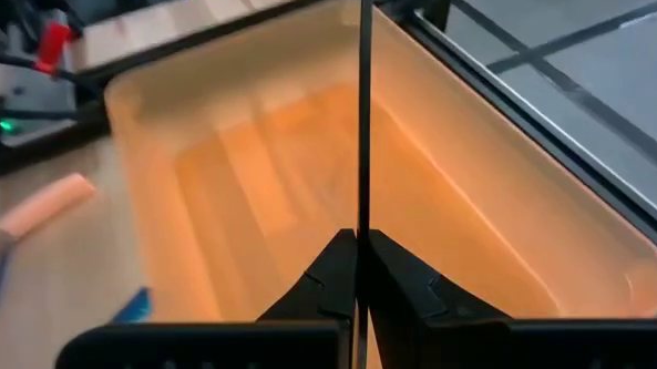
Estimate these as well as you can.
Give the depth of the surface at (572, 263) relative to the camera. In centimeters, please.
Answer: 17 cm
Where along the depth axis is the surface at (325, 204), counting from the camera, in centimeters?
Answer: 24 cm
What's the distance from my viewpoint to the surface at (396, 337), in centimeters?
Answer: 7 cm
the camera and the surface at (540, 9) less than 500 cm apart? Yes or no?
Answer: yes
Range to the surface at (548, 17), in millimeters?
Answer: 1835 mm
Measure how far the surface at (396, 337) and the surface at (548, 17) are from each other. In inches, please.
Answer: 89 in
